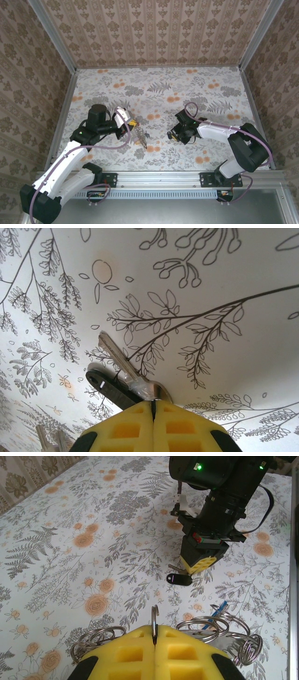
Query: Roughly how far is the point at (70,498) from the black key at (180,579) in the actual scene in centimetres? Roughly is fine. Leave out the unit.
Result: 41
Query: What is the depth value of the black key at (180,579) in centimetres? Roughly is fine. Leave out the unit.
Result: 34
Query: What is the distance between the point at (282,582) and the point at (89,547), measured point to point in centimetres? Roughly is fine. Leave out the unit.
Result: 40
